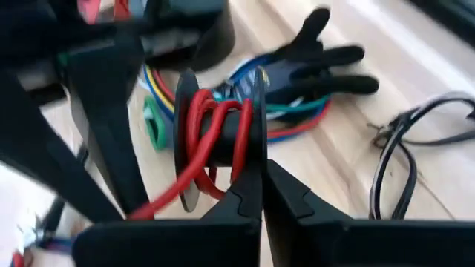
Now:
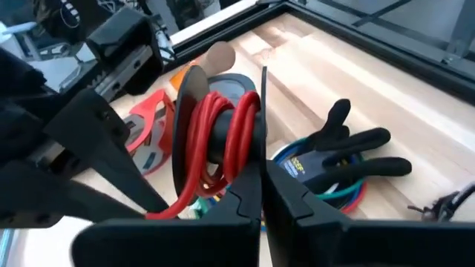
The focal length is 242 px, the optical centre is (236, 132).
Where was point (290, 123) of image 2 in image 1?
[260, 35]
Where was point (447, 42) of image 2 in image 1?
out of view
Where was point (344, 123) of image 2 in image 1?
[319, 37]
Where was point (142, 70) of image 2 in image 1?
moved
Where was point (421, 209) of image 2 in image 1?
[378, 126]
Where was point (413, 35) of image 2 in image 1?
out of view
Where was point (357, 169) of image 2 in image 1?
[324, 85]
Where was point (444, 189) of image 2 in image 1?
[402, 110]
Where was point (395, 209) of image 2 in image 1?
[354, 126]
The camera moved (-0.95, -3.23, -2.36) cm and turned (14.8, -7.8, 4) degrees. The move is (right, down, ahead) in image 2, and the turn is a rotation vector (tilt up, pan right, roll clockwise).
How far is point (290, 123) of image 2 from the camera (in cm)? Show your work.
Same point in image 1: (260, 35)
Lens distortion: small
Without the rotation = (260, 35) rotated by (-14.8, 7.8, -4) degrees = (287, 98)
Disparity in y = 98 - 123 = -25 px
Pixels from centre = 98 - 132 = -34 px
Depth = (focal length × move down - pixels from centre × move ahead) / disparity = (242 × (-3.23) - (-34) × (-2.36)) / (-25) = (-781.66 - 80.24) / (-25) = -861.9 / (-25) = 34.5 cm
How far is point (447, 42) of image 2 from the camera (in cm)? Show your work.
Same point in image 1: out of view, so can't triangulate
Estimated depth ≈ 140.9 cm
